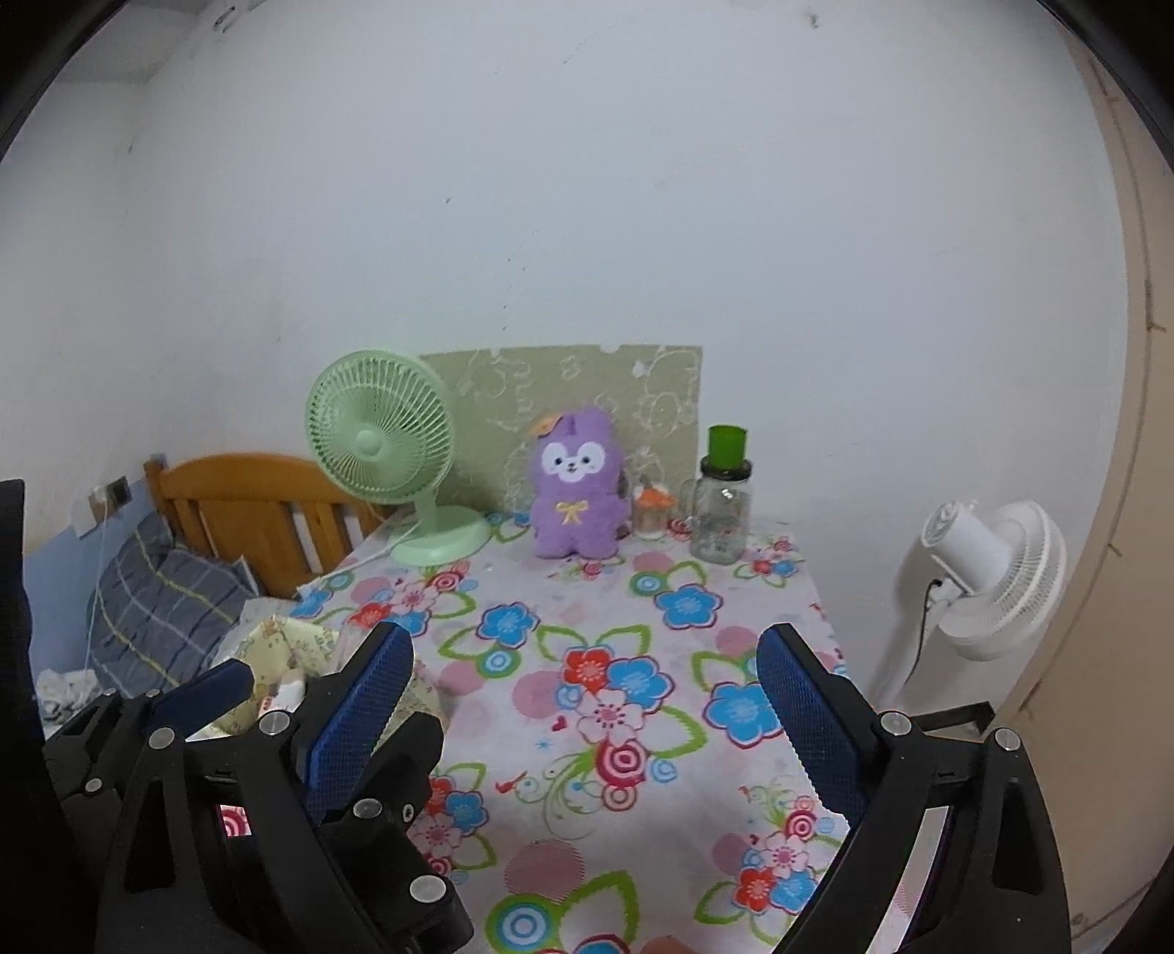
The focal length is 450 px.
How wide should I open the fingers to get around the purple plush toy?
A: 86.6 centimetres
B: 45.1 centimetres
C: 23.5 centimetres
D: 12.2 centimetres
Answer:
D: 12.2 centimetres
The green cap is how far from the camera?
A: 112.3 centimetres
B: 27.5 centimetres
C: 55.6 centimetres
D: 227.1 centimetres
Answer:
C: 55.6 centimetres
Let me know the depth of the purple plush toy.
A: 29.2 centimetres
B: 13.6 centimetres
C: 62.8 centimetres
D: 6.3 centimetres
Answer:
C: 62.8 centimetres
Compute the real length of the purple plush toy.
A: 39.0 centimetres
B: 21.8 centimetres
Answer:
B: 21.8 centimetres
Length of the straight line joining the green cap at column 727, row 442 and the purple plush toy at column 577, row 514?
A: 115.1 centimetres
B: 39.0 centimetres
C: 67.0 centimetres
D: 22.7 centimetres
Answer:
D: 22.7 centimetres
